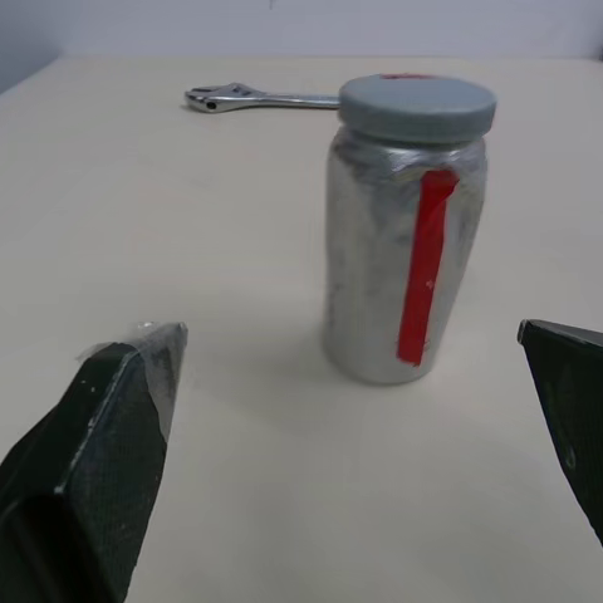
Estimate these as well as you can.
Q1. Find a jar and give the pixel.
A1. <406, 245>

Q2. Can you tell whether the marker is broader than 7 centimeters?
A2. I can't see the marker here.

